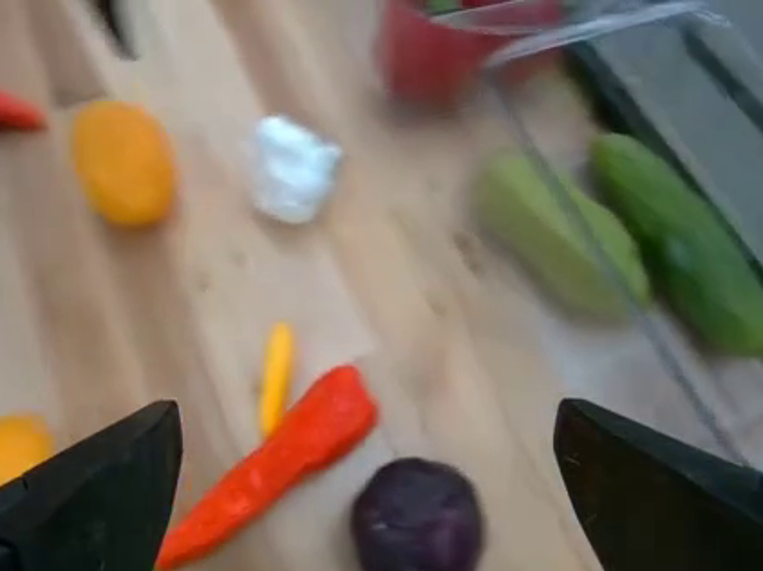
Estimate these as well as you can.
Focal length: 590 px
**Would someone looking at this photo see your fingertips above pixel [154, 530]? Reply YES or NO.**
YES

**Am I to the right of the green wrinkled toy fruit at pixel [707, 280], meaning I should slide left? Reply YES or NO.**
NO

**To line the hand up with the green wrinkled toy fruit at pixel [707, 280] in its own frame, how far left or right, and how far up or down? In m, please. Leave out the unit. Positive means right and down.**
(0.216, 0.036)

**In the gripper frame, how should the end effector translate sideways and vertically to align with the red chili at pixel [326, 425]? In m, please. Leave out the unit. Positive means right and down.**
(-0.005, 0.091)

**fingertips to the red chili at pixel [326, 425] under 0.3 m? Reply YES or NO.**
YES

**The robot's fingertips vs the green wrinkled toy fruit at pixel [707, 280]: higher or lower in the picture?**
lower

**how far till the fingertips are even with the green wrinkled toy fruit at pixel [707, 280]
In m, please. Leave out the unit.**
0.228

